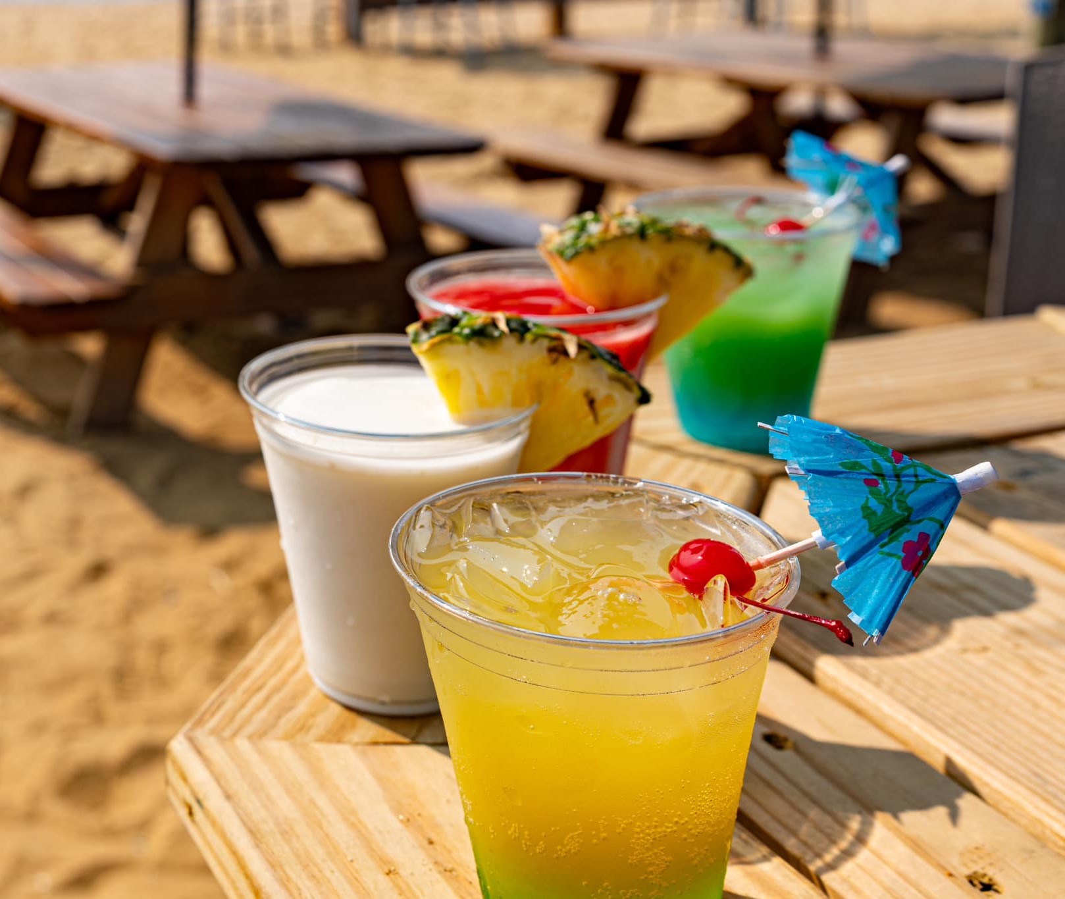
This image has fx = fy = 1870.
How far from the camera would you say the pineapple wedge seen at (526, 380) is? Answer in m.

0.608 meters

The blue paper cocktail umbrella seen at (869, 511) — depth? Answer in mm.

492 millimeters

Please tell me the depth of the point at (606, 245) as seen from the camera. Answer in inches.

27.0 inches

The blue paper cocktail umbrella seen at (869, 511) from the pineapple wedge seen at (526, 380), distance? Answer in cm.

15.3 centimeters

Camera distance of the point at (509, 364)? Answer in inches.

23.7 inches

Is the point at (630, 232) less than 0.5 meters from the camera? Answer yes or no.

no

